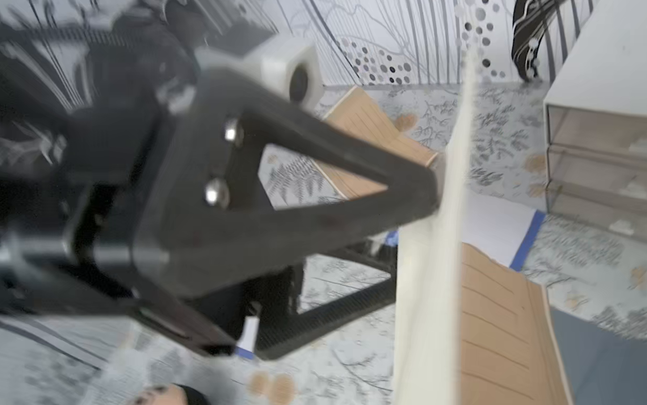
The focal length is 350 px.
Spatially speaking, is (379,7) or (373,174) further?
(379,7)

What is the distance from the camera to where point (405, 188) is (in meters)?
0.11

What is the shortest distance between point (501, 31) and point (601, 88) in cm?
26.6

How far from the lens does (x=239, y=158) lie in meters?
0.12

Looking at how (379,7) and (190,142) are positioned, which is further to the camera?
(379,7)

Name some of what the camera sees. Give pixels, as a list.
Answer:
- envelope (429,342)

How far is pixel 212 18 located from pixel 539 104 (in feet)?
2.00

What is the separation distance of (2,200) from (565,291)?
1.285ft

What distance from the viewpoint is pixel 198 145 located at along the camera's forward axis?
11.0 cm

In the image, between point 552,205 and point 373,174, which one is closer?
point 373,174

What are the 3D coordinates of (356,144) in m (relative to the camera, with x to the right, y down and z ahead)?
(0.012, -0.017, 0.119)

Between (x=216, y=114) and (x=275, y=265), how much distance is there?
0.05 meters

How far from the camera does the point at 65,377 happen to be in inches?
26.03

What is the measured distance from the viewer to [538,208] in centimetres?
36.8

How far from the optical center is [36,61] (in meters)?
0.60

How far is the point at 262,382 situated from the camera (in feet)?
1.47

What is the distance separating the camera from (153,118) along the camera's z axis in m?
0.12

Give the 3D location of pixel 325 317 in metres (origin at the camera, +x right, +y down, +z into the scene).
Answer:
(0.002, 0.049, 0.157)
